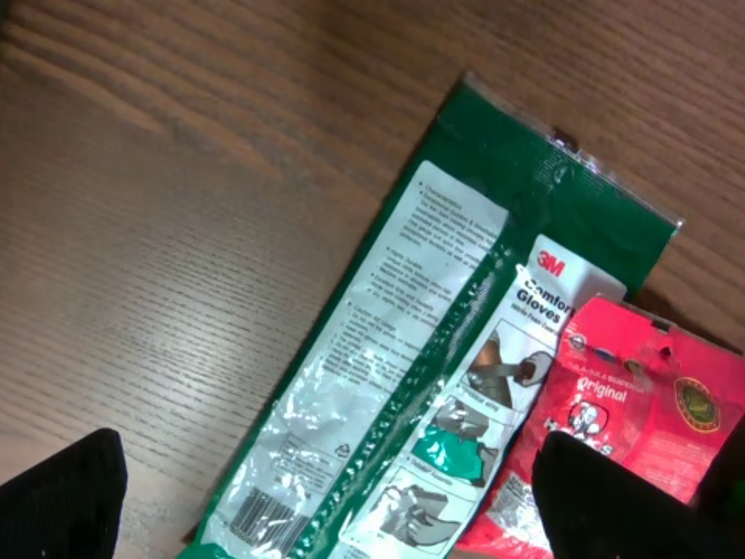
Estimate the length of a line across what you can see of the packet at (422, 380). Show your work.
Physical size ≈ 11.9 cm
Opposite edges: (321, 314), (509, 436)
Size in the image = √((509 - 321)² + (436 - 314)²) = 224 px
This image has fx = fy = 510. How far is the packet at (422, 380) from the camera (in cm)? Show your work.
Depth = focal length · physical size / size in the image = 510 · 11.9 / 224 = 27.1 cm
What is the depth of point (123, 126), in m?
0.244
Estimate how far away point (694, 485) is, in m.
0.256
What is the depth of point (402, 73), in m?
0.243
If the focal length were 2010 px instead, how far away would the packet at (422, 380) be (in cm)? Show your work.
Depth = focal length · physical size / size in the image = 2010 · 11.9 / 224 = 106.8 cm
